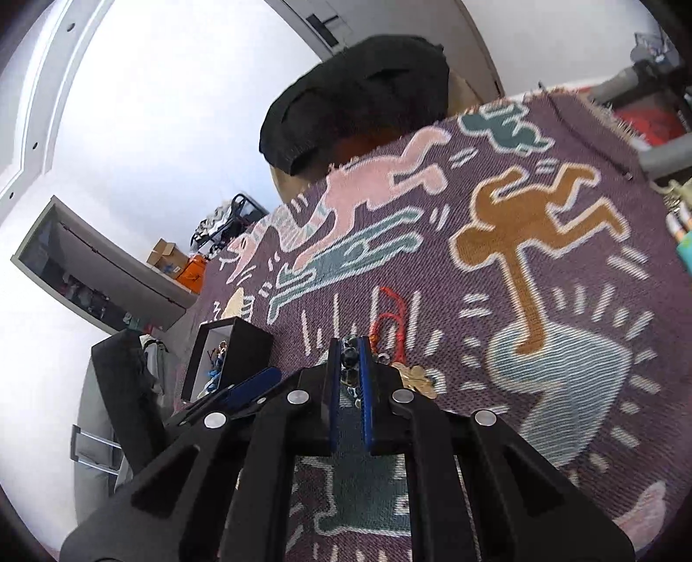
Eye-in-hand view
[request] If I drew a straight line from pixel [573, 292] to pixel [130, 278], how long would it be? Answer in inches. Answer in a sentence.
[reply] The real-world distance between pixel [573, 292] and pixel [130, 278] is approximately 126.7 in.
[request] What distance is pixel [462, 407] from the camera at? Answer in inches. Tell me briefly.
[reply] Pixel [462, 407] lies at roughly 6.5 in from the camera.
[request] how far apart pixel [462, 407] and pixel [160, 231]
Answer in inches. Tell me briefly.
[reply] Going straight from pixel [462, 407] to pixel [160, 231] covers 105.0 in.
[request] distance from camera to pixel [160, 231]? Answer in inches. Answer in a sentence.
[reply] As far as I can tell, pixel [160, 231] is 80.5 in from the camera.
